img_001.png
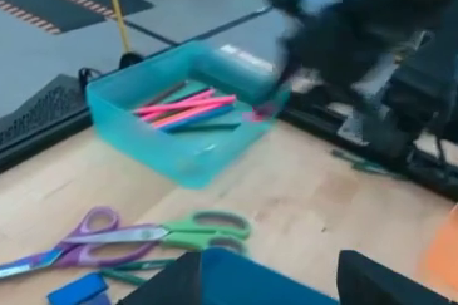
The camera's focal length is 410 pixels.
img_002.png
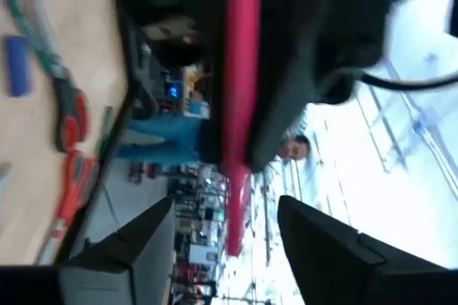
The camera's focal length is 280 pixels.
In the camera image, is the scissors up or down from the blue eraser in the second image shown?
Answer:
down
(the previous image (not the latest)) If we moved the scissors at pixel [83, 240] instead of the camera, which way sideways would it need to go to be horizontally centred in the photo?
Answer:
right
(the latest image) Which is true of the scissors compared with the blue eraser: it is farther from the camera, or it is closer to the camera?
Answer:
farther
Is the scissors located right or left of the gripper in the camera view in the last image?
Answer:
left
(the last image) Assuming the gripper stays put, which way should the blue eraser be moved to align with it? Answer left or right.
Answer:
right
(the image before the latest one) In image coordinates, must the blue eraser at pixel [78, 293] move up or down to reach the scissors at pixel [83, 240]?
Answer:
up
